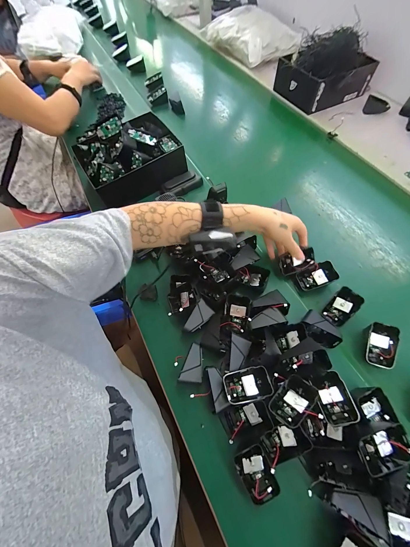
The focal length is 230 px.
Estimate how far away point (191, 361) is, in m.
0.372
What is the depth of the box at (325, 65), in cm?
73.0
